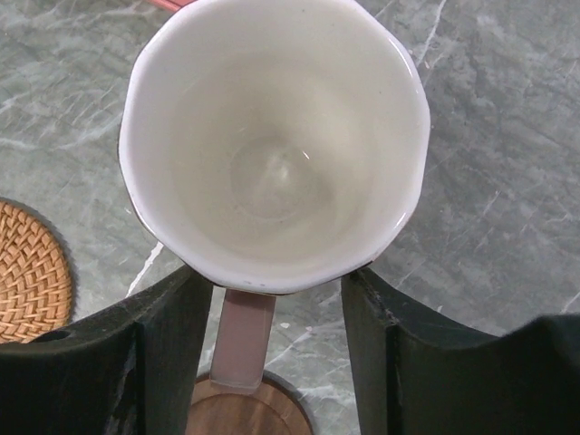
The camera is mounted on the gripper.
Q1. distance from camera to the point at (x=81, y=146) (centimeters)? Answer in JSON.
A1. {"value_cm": 20.7}

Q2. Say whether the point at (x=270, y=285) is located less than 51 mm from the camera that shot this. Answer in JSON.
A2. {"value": false}

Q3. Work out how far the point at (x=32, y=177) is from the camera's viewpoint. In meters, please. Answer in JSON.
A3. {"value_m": 0.205}

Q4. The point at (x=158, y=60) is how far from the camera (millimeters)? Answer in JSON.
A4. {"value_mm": 101}

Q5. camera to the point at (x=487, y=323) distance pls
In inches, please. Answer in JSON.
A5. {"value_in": 8.7}

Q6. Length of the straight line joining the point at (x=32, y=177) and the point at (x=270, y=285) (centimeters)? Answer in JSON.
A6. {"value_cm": 17.3}

